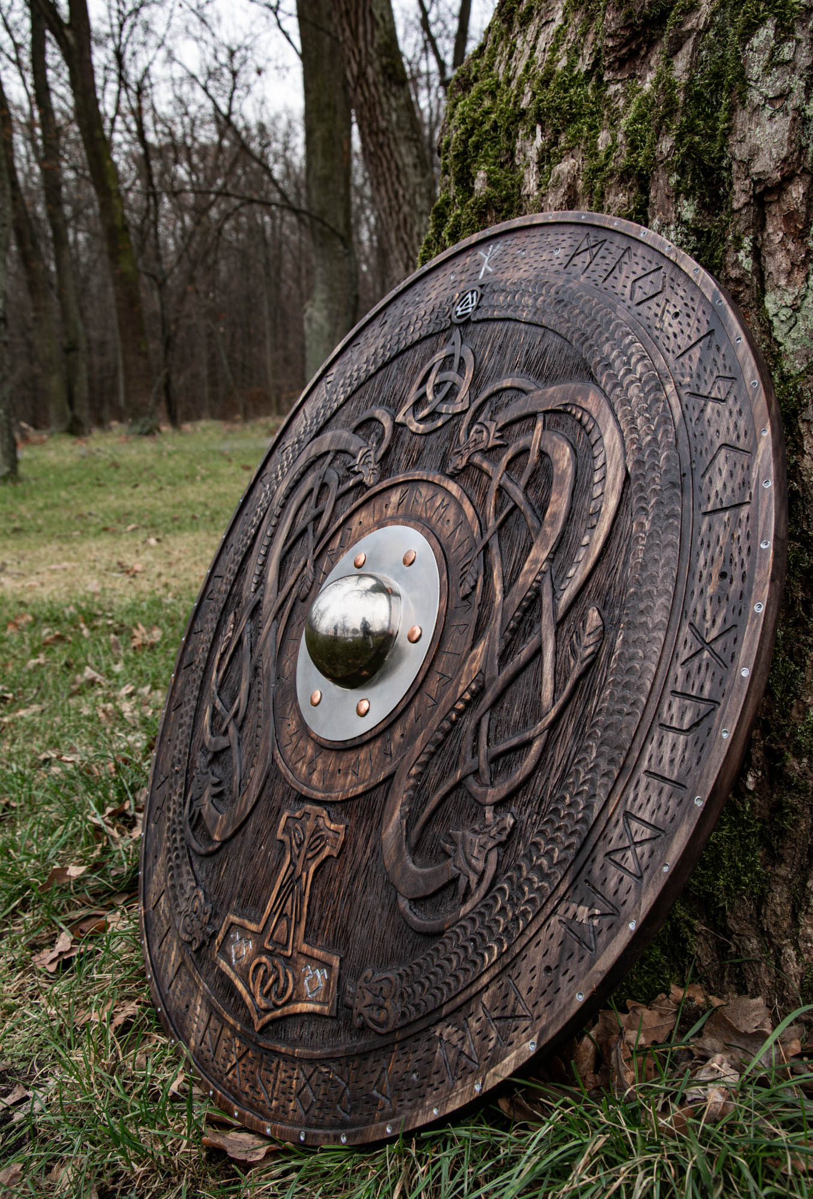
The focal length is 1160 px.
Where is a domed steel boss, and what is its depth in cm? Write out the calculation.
Location: (368, 633)
Endpoints: (325, 738), (411, 527)
Span in pixels = √((411 - 325)² + (738 - 527)²) = 228 px
Physical span ≈ 18.1 cm
Distance = focal length × physical span / span in pixels = 1160 × 18.1 / 228 = 92.1 cm
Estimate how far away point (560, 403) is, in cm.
87.5
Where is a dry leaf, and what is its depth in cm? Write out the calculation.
Location: (240, 1144)
Endpoints: (203, 1136), (277, 1148)
Span in pixels = √((277 - 203)² + (1148 - 1136)²) = 75 px
Physical span ≈ 5.6 cm
Distance = focal length × physical span / span in pixels = 1160 × 5.6 / 75 = 86.6 cm
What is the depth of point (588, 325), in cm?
88.3
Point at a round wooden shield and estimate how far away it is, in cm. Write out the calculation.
Location: (465, 680)
Endpoints: (278, 1133), (653, 234)
Span in pixels = √((653 - 278)² + (1133 - 234)²) = 974 px
Physical span ≈ 71.5 cm
Distance = focal length × physical span / span in pixels = 1160 × 71.5 / 974 = 85.2 cm
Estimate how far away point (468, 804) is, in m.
0.823
